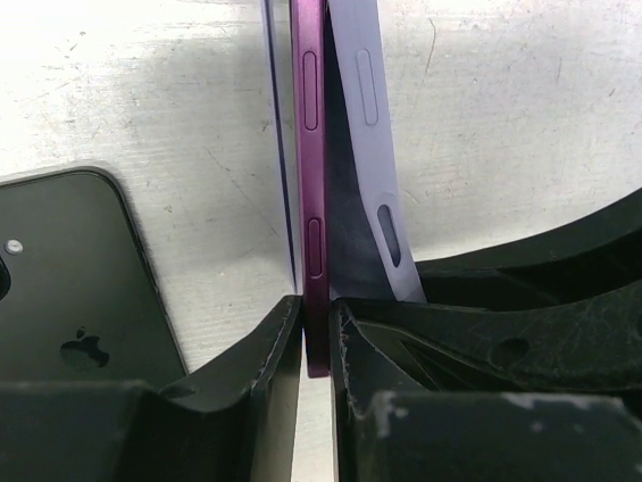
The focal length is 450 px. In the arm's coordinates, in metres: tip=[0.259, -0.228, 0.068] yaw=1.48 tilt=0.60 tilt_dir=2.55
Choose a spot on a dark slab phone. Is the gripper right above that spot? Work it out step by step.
Dark slab phone: pixel (65, 307)
Going straight down, the gripper lands at: (314, 307)
Error right in the picture ~ -0.089 m
Error up in the picture ~ -0.013 m
Picture right, in the arm's axes = (cos(yaw), sin(yaw)) = (cos(1.48), sin(1.48)) = (0.091, 0.996)
Picture up, in the arm's axes = (-sin(yaw), cos(yaw)) = (-0.996, 0.091)
Move = error right * picture right + error up * picture up = -0.089 * (0.091, 0.996) + (-0.013) * (-0.996, 0.091) = (0.005, -0.090) m
Target = tip + move = (0.259, -0.228) + (0.005, -0.090) = (0.264, -0.318) m
Length of the move = sqrt(0.005**2 + (-0.090)**2) = 0.090 m
Lined up (within 0.02 m)? 0.090 >= 0.02, so no
